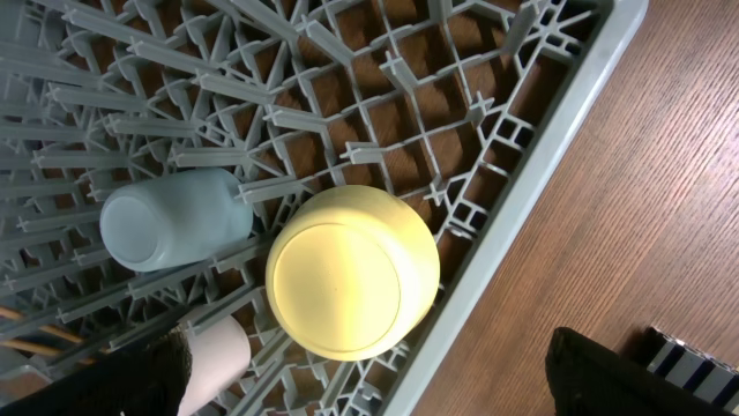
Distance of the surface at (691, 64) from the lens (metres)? 0.248 m
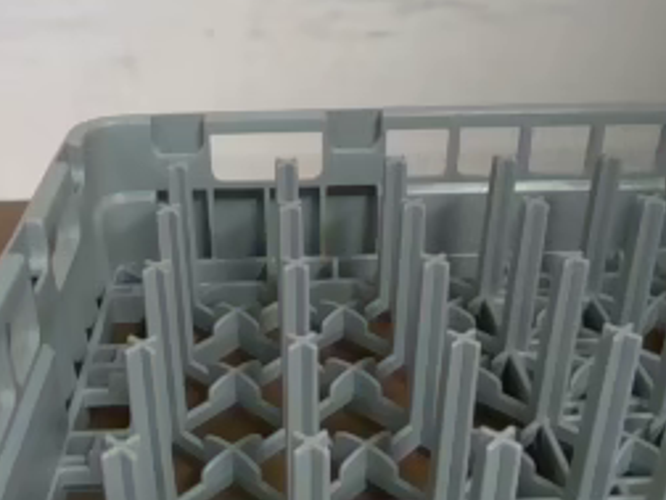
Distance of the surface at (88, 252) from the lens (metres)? 0.432 m
